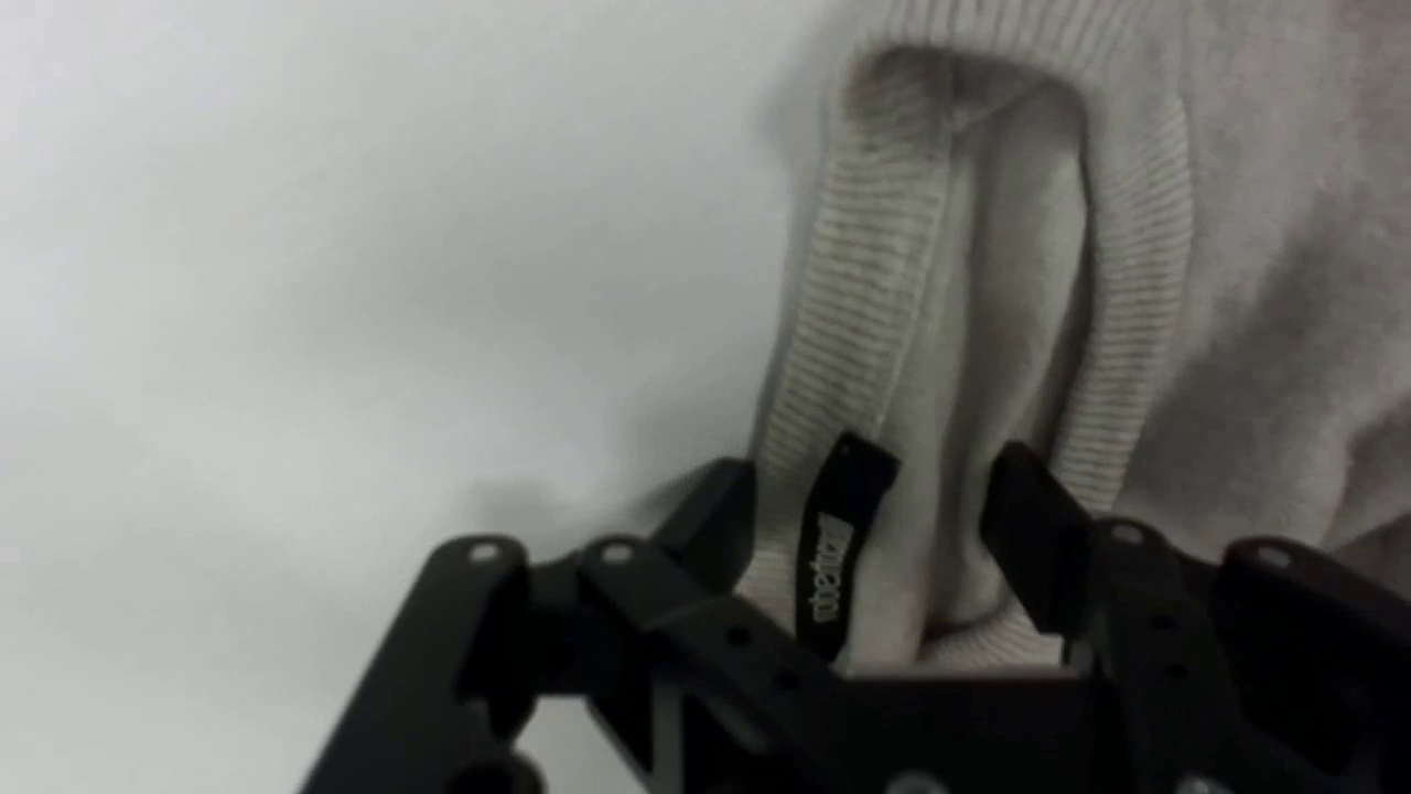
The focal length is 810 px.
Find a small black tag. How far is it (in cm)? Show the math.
Pixel: (850, 486)
Edge pixels: (800, 535), (859, 553)
Size in pixels = √((859 − 800)² + (553 − 535)²) = 62 px
Real size ≈ 1.1 cm
Depth = focal length × real size / size in pixels = 810 × 1.1 / 62 = 14.4 cm
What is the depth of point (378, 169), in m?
0.118
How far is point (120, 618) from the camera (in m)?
0.142
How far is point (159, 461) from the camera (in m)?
0.130
